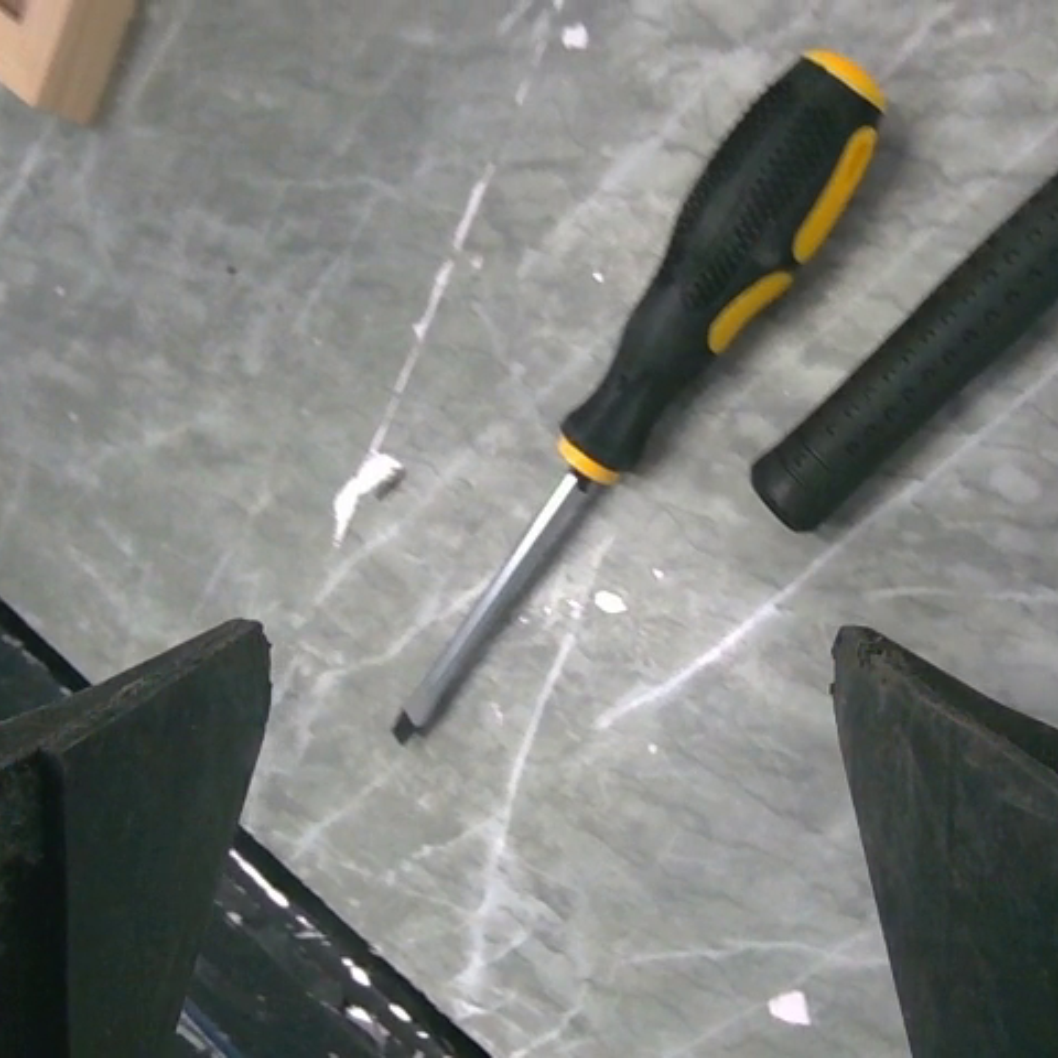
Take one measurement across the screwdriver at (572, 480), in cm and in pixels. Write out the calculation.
Physical size ≈ 20.0 cm
Endpoints: (397, 734), (859, 67)
Size in pixels = √((859 - 397)² + (734 - 67)²) = 811 px
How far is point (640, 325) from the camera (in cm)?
21.2
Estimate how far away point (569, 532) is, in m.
0.25
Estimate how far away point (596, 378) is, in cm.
24.2
